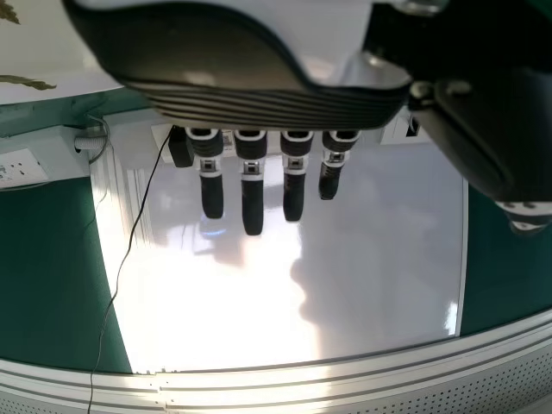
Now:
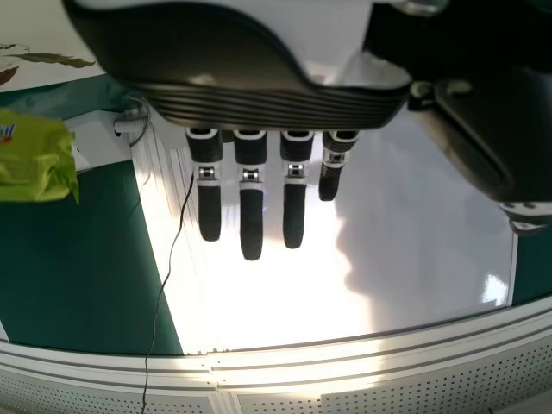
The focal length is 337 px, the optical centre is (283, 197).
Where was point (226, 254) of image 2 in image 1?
[176, 276]
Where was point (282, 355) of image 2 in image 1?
[229, 378]
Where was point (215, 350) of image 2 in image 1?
[163, 371]
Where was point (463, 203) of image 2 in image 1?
[412, 236]
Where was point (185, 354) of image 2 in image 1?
[133, 373]
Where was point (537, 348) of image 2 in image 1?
[485, 378]
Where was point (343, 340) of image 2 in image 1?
[290, 365]
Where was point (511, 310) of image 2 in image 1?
[457, 341]
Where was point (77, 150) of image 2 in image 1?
[37, 163]
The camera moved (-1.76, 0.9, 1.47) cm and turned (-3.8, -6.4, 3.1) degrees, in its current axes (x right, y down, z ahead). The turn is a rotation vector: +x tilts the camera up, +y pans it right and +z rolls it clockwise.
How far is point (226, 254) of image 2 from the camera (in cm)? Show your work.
Match in image 1: (176, 276)
Lens distortion: small
With the camera's turn undone = (176, 276) rotated by (3.8, 6.4, -3.1) degrees = (221, 255)
Parallax in x = 221 − 226 = -5 px, too small to triangulate
Depth ≈ 58.0 cm
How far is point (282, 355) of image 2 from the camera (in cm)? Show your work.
Match in image 1: (229, 378)
Lens distortion: too large to triangulate
Depth ≈ 61.0 cm
